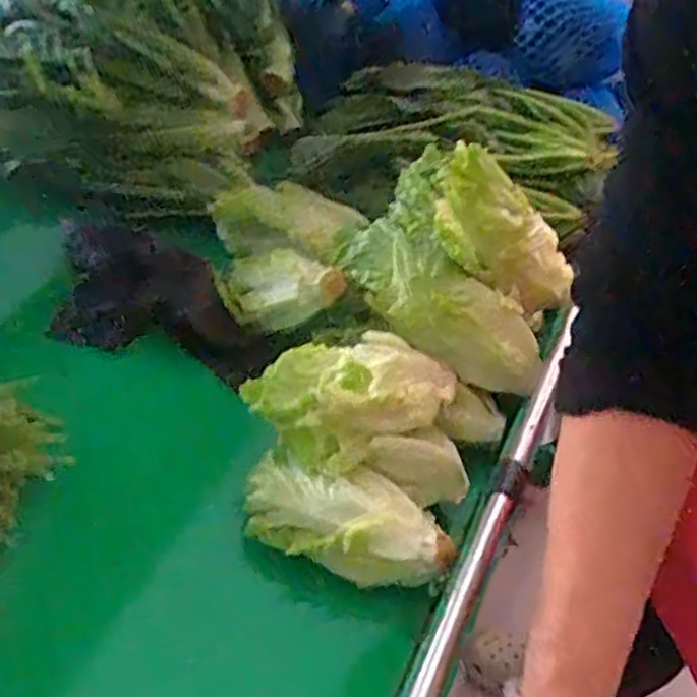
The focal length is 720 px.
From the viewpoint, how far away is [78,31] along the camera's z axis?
0.76 m

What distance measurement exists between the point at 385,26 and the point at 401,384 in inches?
24.44

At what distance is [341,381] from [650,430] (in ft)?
0.75

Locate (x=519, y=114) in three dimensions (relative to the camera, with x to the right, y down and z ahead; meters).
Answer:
(0.180, -0.244, 0.781)

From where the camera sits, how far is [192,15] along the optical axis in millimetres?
860

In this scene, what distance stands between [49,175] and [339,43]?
397mm

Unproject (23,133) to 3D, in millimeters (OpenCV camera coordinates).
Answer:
(-334, -220, 761)

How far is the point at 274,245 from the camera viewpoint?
712 mm

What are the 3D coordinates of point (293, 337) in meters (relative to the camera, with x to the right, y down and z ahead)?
(-0.049, -0.009, 0.647)

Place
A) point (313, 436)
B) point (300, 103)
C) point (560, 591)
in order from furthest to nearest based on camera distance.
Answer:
point (300, 103) > point (313, 436) > point (560, 591)

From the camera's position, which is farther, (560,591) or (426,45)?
(426,45)

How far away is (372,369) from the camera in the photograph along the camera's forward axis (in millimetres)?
515

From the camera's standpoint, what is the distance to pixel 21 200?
83.3cm

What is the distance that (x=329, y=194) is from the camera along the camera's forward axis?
0.75 meters

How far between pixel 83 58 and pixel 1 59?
0.288 feet

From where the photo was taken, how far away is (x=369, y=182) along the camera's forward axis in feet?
2.43

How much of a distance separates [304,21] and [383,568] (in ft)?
2.24

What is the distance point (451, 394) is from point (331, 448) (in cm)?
11.1

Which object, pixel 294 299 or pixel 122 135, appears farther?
pixel 122 135

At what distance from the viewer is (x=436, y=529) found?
1.705 feet

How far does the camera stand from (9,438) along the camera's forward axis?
533 mm

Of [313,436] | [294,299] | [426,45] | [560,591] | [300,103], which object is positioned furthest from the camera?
[426,45]

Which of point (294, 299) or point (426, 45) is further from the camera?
point (426, 45)
